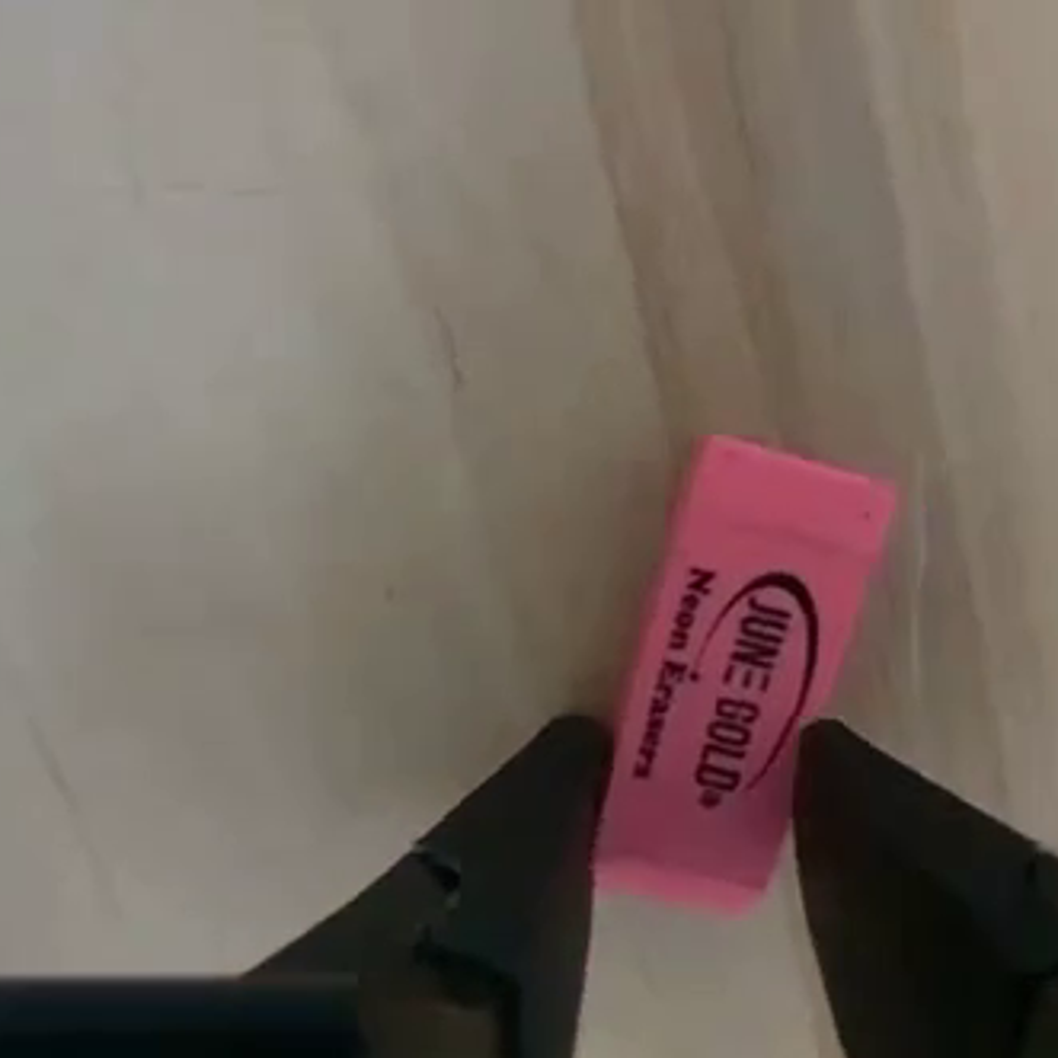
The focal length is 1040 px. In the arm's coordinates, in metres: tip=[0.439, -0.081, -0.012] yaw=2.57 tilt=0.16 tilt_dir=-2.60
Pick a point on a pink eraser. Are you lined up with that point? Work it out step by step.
Pink eraser: at (743, 720)
Going straight down, the gripper lands at: (706, 761)
Gap right in the image ≈ 0.000 m
Gap up in the image ≈ 0.012 m
Image right, in the arm's axes = (cos(yaw), sin(yaw)) = (cos(2.57), sin(2.57)) = (-0.841, 0.541)
Image up, in the arm's axes = (-sin(yaw), cos(yaw)) = (-0.541, -0.841)
Move = gap right * image right + gap up * image up = 0.000 * (-0.841, 0.541) + 0.012 * (-0.541, -0.841) = (-0.006, -0.010) m
Goal = tip + move = (0.439, -0.081) + (-0.006, -0.010) = (0.433, -0.091) m
Distance to move = sqrt((-0.006)^2 + (-0.010)^2) = 0.012 m
Lined up (within 0.02 m)? 0.012 < 0.02, so yes
